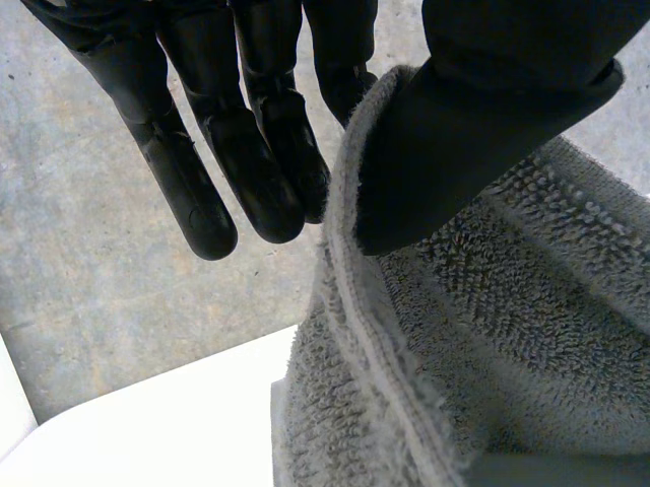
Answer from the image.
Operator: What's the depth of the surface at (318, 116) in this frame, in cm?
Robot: 64.7 cm
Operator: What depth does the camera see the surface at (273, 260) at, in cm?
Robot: 63.9 cm
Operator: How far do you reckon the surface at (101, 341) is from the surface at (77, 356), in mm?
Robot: 38 mm
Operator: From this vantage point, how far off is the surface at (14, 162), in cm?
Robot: 55.0 cm
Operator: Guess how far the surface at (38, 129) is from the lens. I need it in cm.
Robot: 55.5 cm
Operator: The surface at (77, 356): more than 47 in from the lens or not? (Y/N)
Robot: N
